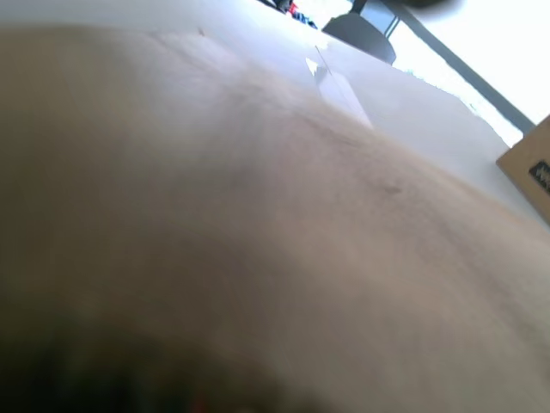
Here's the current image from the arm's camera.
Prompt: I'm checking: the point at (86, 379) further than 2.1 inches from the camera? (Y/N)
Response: Y

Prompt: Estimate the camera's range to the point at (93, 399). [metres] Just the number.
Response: 0.102

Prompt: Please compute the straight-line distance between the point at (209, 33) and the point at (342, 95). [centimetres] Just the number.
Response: 15.4

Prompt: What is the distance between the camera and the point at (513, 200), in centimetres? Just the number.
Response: 39.0

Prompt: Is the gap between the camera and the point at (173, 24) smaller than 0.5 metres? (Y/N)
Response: Y

